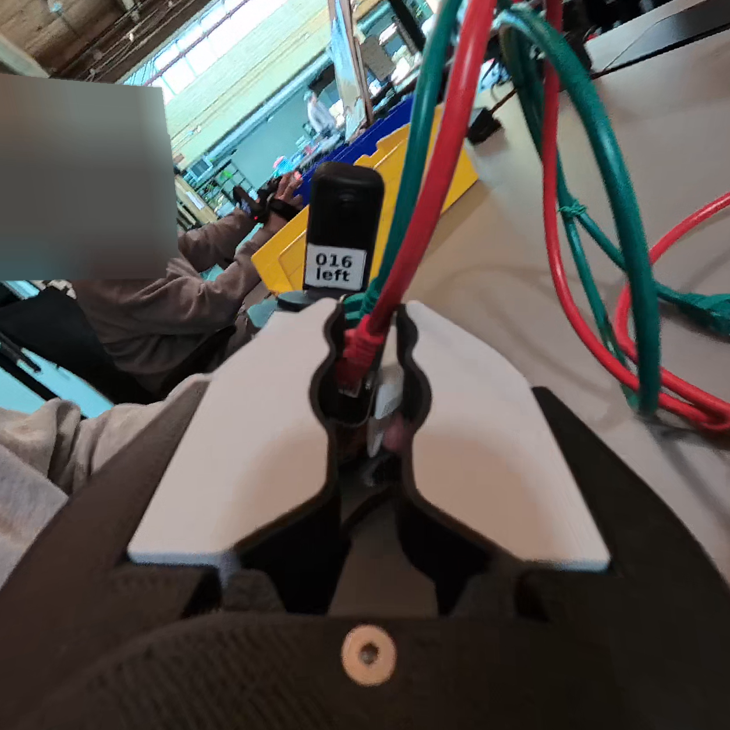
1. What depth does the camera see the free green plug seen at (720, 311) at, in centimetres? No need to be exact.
19
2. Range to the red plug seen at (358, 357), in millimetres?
144
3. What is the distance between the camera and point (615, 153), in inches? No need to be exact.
4
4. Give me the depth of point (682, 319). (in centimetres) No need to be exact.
22
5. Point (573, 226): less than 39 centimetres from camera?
Yes
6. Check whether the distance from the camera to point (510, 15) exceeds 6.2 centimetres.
Yes
